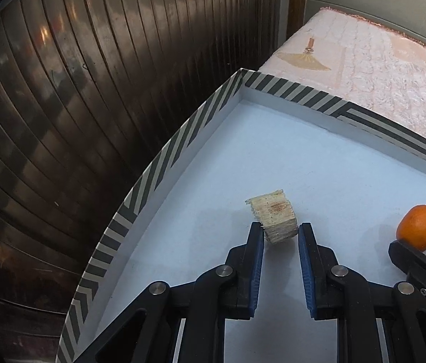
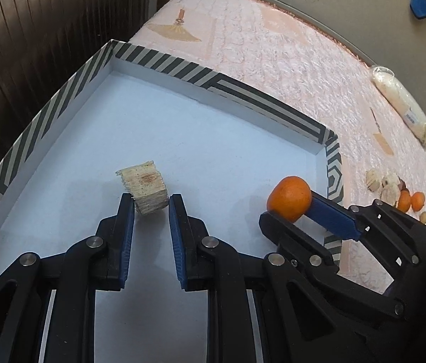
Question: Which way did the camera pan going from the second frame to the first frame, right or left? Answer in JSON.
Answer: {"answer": "left"}

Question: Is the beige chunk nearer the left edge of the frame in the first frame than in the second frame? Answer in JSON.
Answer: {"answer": "no"}

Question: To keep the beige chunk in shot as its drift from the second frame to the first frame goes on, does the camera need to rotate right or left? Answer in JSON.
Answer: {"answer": "right"}

